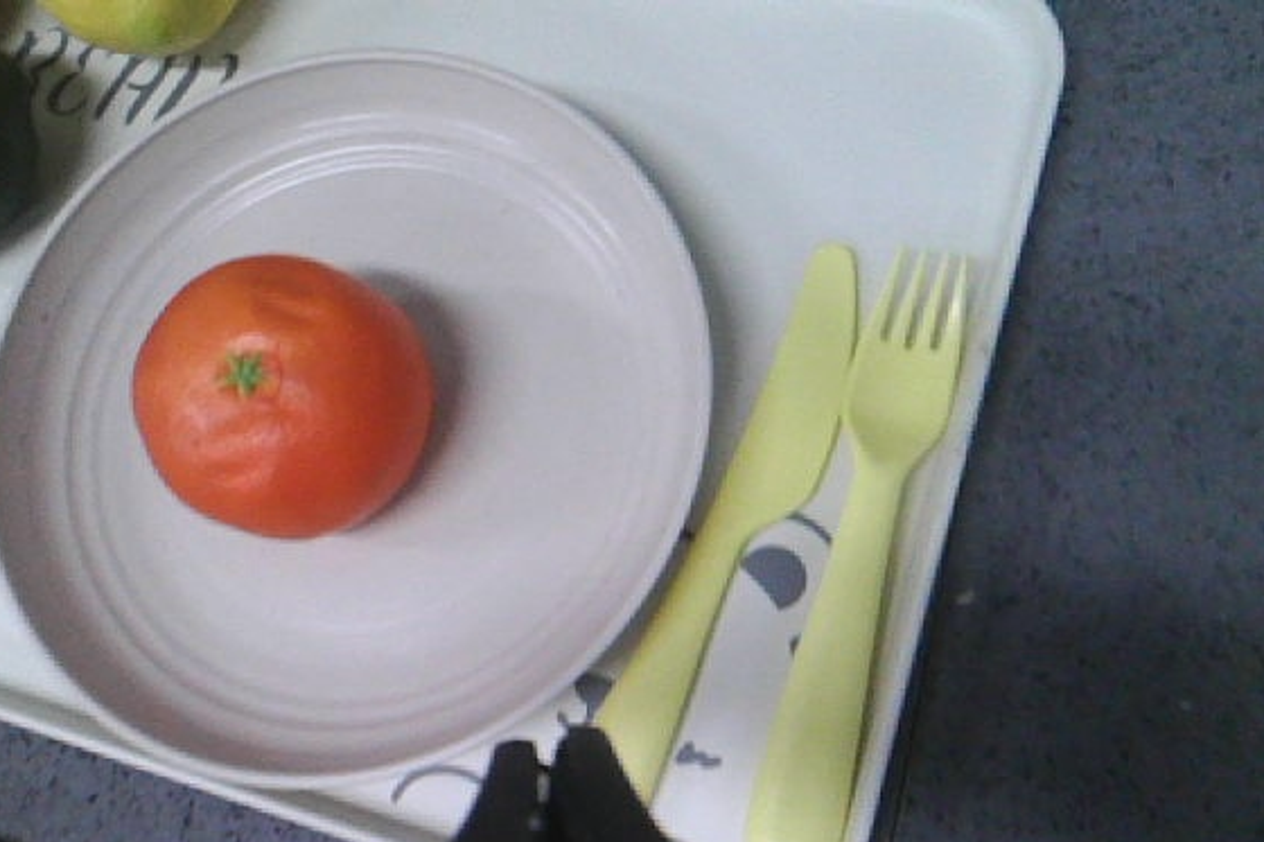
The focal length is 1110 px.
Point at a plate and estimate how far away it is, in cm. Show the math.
Pixel: (357, 653)
Endpoints: (37, 631), (662, 205)
Apparent size = sqrt((662 - 37)^2 + (631 - 205)^2) = 756 px
True size ≈ 20.0 cm
Depth = focal length * true size / apparent size = 1110 * 20.0 / 756 = 29.4 cm
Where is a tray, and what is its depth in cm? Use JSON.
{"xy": [879, 125], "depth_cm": 30.2}
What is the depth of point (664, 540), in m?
0.27
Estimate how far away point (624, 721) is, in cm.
27.6
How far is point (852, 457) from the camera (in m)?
0.28
